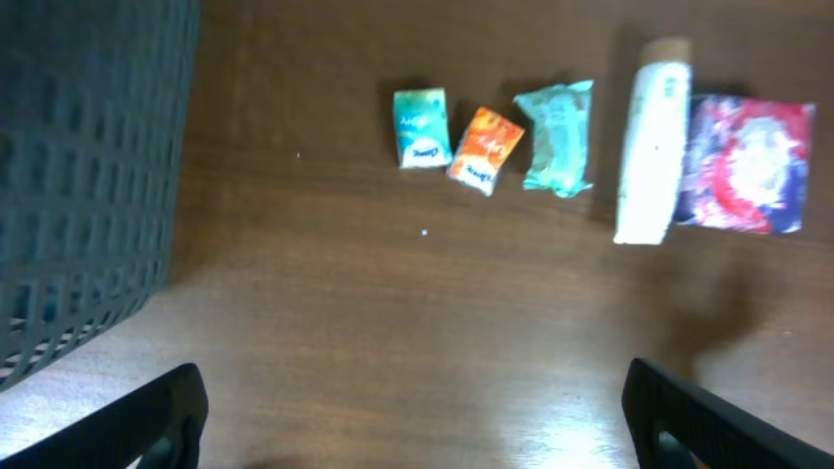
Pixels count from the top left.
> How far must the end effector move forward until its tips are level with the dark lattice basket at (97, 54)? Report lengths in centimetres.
19.7
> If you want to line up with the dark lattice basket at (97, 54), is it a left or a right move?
left
